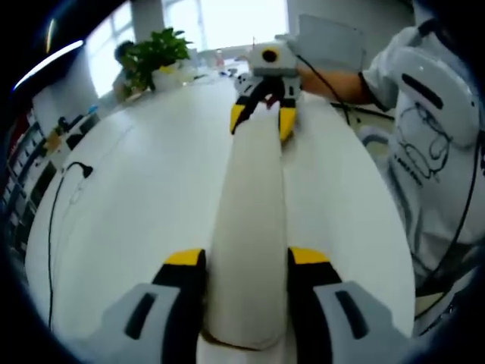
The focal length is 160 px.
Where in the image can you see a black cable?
(54, 204)

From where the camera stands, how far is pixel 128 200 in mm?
183

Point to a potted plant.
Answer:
(155,53)

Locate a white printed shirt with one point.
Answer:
(432, 144)

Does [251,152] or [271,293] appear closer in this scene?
[271,293]

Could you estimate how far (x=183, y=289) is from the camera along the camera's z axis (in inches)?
2.40

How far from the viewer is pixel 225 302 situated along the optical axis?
7.4cm

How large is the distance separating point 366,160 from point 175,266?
0.876ft

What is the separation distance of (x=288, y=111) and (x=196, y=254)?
192 mm

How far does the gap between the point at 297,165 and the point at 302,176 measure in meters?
0.020

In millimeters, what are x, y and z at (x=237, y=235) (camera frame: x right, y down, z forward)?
(-6, 37, 104)

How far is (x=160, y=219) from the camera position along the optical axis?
0.159 metres

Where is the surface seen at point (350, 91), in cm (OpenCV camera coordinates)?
(25.0, -21.3, 27.3)

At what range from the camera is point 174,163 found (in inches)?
8.73

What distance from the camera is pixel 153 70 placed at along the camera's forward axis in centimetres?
56.7

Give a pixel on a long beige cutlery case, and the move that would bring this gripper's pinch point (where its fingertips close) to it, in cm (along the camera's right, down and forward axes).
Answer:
(250, 228), offset (0.5, -1.8, -1.9)

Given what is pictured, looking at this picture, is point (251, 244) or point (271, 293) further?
point (251, 244)

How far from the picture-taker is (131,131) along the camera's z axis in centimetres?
35.3

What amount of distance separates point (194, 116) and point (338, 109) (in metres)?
2.396

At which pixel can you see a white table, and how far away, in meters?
(136, 197), 0.185 meters

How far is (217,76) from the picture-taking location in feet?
2.187

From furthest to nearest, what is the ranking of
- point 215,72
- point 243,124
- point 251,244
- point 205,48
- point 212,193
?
1. point 205,48
2. point 215,72
3. point 243,124
4. point 212,193
5. point 251,244
